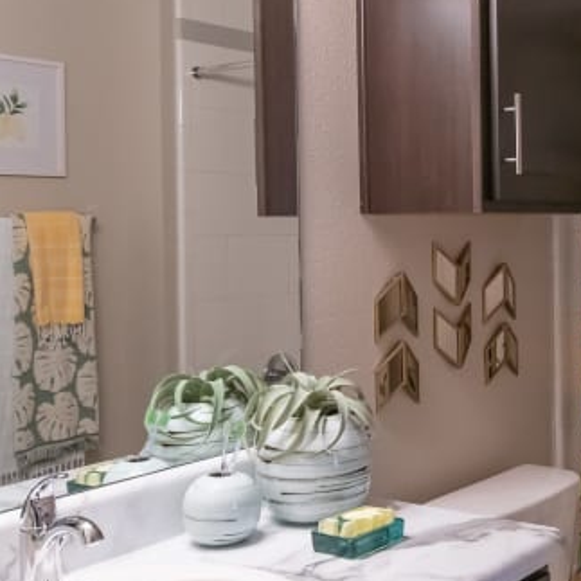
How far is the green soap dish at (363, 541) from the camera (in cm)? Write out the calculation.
Endpoints: (312, 548), (405, 533)
True size ~ 13.7 cm
Apparent size = sqrt((405 - 312)**2 + (548 - 533)**2) = 94 px
Focal length ~ 1050 px
Depth = focal length * true size / apparent size = 1050 * 13.7 / 94 = 153.0 cm
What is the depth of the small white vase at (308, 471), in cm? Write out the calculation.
Endpoints: (260, 487), (371, 454)
True size ~ 18.6 cm
Apparent size = sqrt((371 - 260)**2 + (487 - 454)**2) = 116 px
Depth = focal length * true size / apparent size = 1050 * 18.6 / 116 = 168.4 cm
